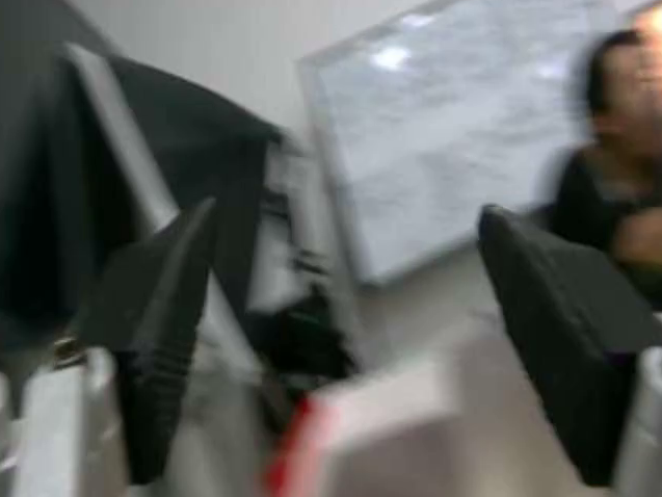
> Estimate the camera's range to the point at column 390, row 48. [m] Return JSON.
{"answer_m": 2.37}
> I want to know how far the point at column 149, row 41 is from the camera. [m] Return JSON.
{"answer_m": 2.34}
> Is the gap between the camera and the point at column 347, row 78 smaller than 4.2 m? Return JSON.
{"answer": true}
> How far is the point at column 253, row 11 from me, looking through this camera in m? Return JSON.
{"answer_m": 2.34}
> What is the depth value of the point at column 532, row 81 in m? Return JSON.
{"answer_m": 2.39}
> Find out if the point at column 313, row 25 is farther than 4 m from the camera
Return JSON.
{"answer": false}
